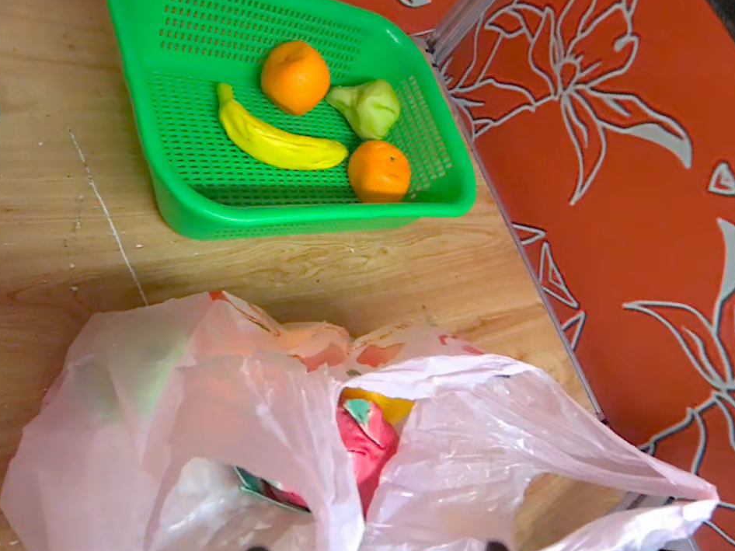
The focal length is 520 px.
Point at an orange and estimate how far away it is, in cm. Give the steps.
Location: (296, 74)
Opposite edges: (272, 100), (318, 53)
Apparent size = √((318 - 272)² + (100 - 53)²) = 66 px
True size ≈ 7.2 cm
Distance = focal length × true size / apparent size = 520 × 7.2 / 66 = 56.7 cm
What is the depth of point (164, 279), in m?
0.455
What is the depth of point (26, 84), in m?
0.457
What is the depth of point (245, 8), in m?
0.548
